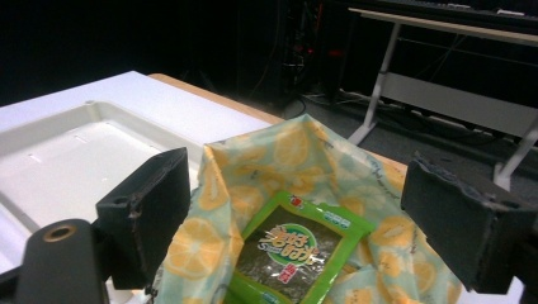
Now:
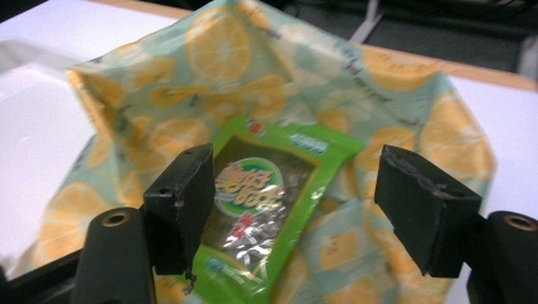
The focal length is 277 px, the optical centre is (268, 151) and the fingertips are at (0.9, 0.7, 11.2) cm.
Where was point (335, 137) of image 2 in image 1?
[355, 218]
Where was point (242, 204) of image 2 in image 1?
[287, 257]
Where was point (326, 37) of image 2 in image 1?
[361, 151]
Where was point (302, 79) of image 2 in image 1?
[342, 174]
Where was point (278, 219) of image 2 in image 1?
[314, 272]
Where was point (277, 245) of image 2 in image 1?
[313, 290]
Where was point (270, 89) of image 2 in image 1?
[306, 175]
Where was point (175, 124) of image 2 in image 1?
[241, 189]
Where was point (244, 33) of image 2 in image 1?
[306, 139]
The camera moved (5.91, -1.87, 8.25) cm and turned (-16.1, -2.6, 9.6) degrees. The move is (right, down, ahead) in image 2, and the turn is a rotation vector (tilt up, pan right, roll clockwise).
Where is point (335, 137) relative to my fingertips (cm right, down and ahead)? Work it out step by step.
Match in image 1: (355, 218)
Lens distortion: small
Without the rotation = (355, 218) rotated by (16.1, 2.6, -9.6) degrees = (371, 123)
Parallax in x = 371 - 335 = 36 px
Pixels from centre = 371 - 268 = 103 px
Depth = (focal length × move right - pixels from centre × move ahead) / parallax = (277 × 5.91 - 103 × 8.25) / 36 = (1637.07 - 849.75) / 36 = 787.32 / 36 = 21.9 cm
Right of the camera = (x - centre x) × depth / focal length = (335 - 268) × 21.9 / 277 = 5.3 cm
Down from the camera = (y - centre y) × depth / focal length = (137 - 151) × 21.9 / 277 = -1.1 cm
Offset = (right, down, depth) - fingertips = (5.3, -1.1, 21.9) - (0.9, 0.7, 11.2) = (4.4, -1.8, 10.7) cm
Would the fingertips close on that exact spot? no
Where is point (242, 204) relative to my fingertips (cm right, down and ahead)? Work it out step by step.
Match in image 1: (287, 257)
Lens distortion: small
Without the rotation = (287, 257) rotated by (16.1, 2.6, -9.6) degrees = (308, 170)
Parallax in x = 308 - 242 = 66 px
Pixels from centre = 308 - 268 = 40 px
Depth = (focal length × move right - pixels from centre × move ahead) / parallax = (277 × 5.91 - 40 × 8.25) / 66 = (1637.07 - 330) / 66 = 1307.07 / 66 = 19.8 cm
Right of the camera = (x - centre x) × depth / focal length = (242 - 268) × 19.8 / 277 = -1.9 cm
Down from the camera = (y - centre y) × depth / focal length = (204 - 151) × 19.8 / 277 = 3.8 cm
Offset = (right, down, depth) - fingertips = (-1.9, 3.8, 19.8) - (0.9, 0.7, 11.2) = (-2.8, 3.1, 8.6) cm
Would the fingertips close on that exact spot? no
